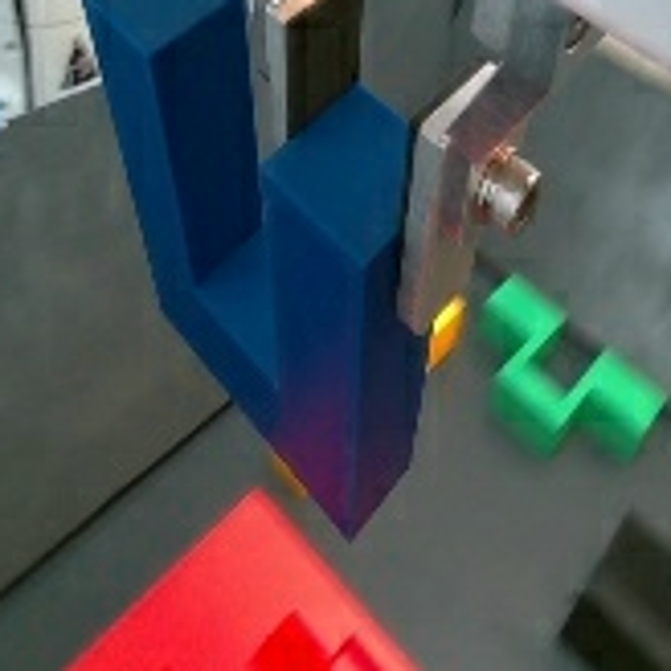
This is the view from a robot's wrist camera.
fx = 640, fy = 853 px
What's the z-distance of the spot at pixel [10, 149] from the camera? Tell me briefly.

424 mm.

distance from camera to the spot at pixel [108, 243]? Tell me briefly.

Somewhere near 463 mm.

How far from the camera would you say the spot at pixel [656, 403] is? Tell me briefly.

It's about 547 mm away.

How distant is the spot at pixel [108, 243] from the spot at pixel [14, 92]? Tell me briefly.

Around 182 mm, point to point.

